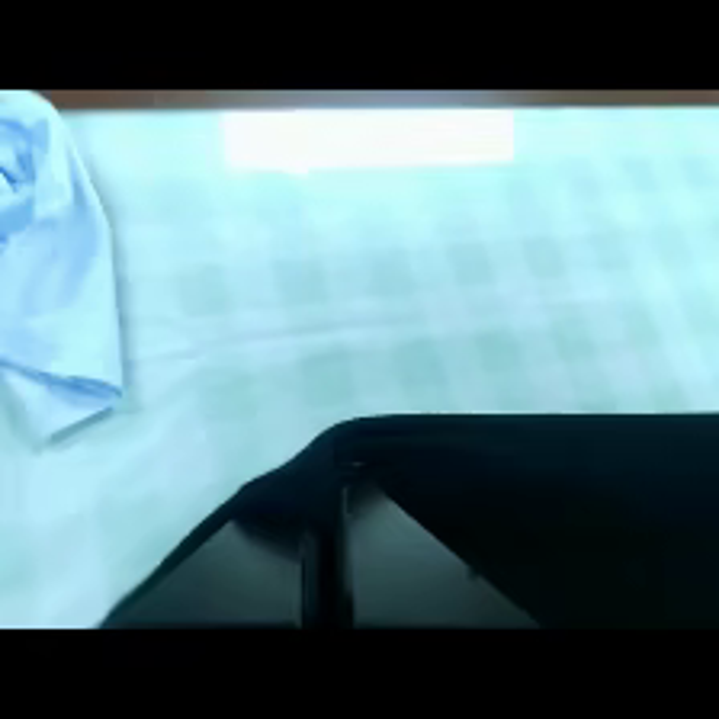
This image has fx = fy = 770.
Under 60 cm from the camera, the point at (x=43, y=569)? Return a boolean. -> true
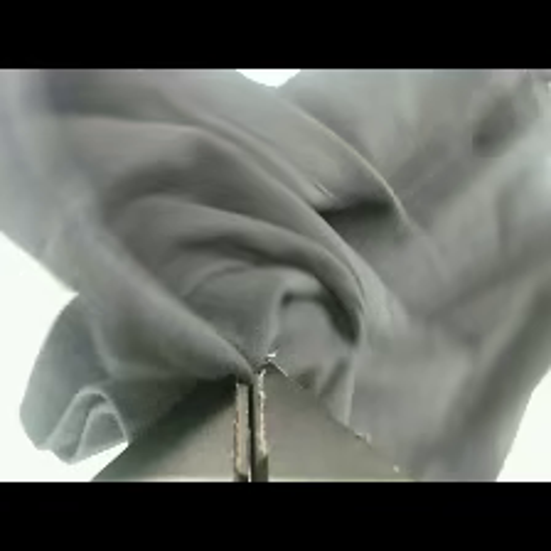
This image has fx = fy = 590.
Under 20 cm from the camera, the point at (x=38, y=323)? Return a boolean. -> false
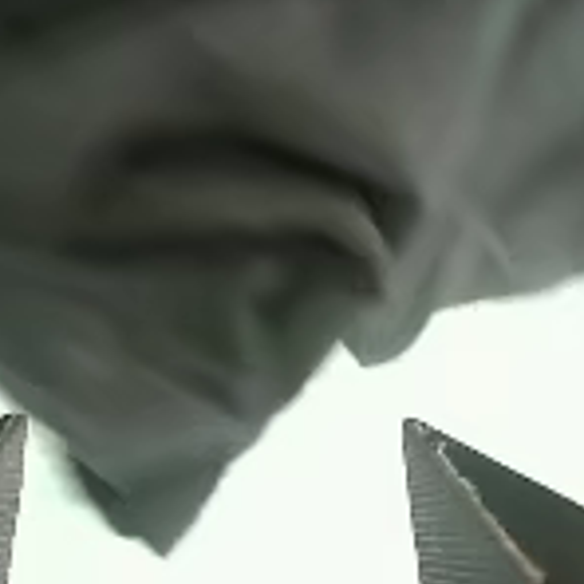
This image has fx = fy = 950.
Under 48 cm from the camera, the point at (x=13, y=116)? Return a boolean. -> true
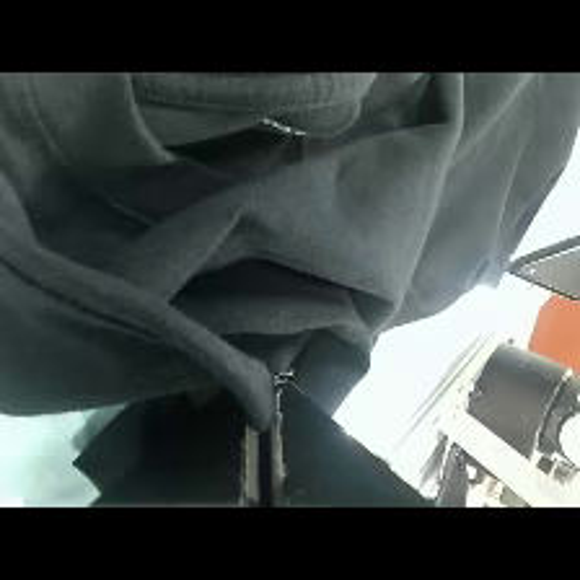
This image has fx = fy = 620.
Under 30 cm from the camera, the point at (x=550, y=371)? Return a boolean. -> false
